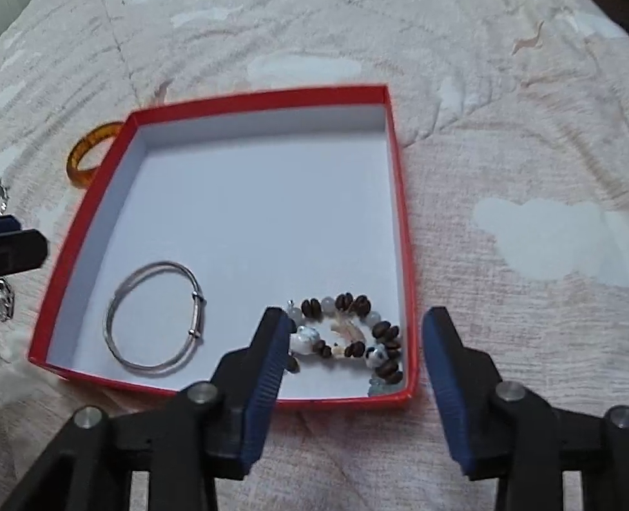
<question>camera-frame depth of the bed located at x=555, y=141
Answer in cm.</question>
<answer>23.8</answer>
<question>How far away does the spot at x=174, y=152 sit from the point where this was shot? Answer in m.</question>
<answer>0.298</answer>
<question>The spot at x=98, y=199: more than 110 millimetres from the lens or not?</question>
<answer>Yes.</answer>
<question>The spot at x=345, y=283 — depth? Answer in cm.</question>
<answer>21.5</answer>
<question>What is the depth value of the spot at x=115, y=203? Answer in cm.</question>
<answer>26.8</answer>
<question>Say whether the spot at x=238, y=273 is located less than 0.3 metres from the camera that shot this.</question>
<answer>Yes.</answer>
